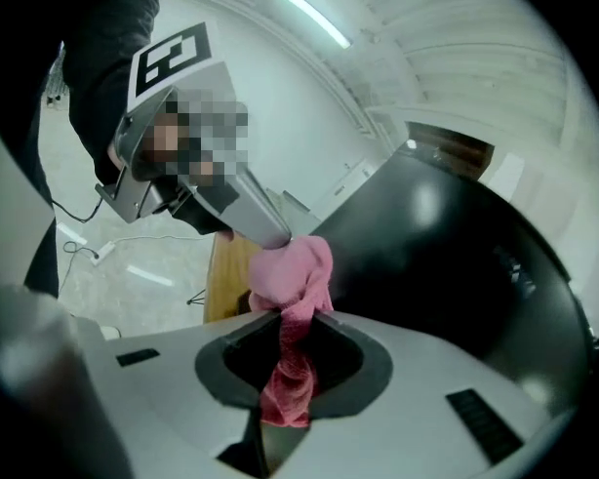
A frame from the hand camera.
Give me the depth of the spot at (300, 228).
about 2.78 metres
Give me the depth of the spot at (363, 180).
about 3.63 metres
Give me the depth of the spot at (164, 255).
about 0.91 metres
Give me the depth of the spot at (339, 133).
about 2.71 metres
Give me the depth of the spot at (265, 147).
about 2.62 metres
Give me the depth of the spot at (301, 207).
about 3.80 metres
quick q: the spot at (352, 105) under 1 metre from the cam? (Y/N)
N
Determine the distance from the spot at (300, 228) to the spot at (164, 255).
about 2.19 metres
